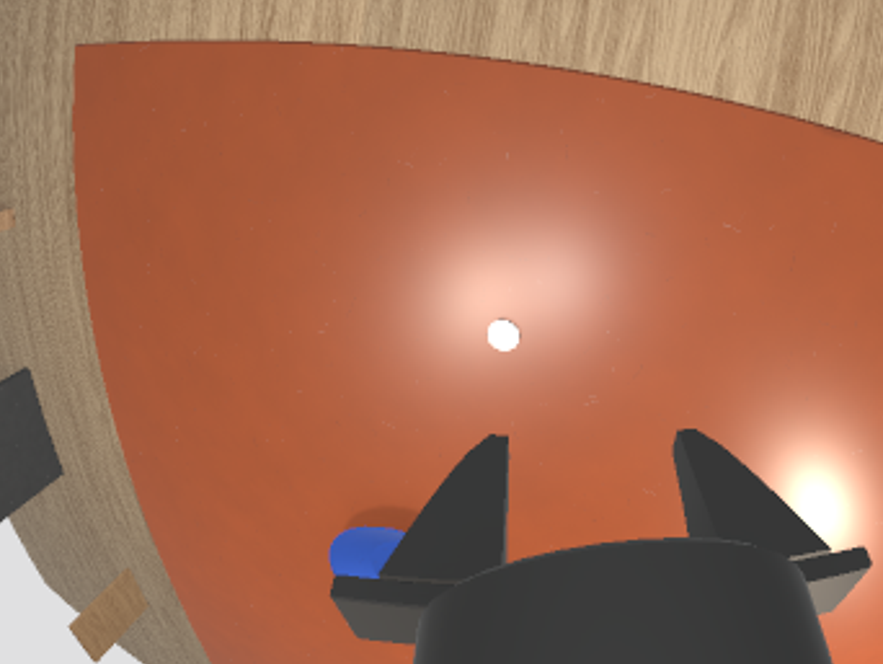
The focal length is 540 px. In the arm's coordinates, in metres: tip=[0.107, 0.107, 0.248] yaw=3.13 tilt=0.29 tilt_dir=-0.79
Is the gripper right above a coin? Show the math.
Coin: at (504, 334)
Spot straight below the gripper: (624, 243)
Error right in the image: about -0.077 m
Error up in the image: about -0.067 m
Image right, in the arm's axes = (cos(yaw), sin(yaw)) = (cos(3.13), sin(3.13)) = (-1.000, 0.012)
Image up, in the arm's axes = (-sin(yaw), cos(yaw)) = (-0.012, -1.000)
Move = error right * image right + error up * image up = -0.077 * (-1.000, 0.012) + (-0.067) * (-0.012, -1.000) = (0.078, 0.066) m
New position = tip + move = (0.107, 0.107) + (0.078, 0.066) = (0.185, 0.173) m
Length of the move = sqrt(0.078^2 + 0.066^2) = 0.102 m
Lined up (within 0.02 m)? 0.102 >= 0.02, so no
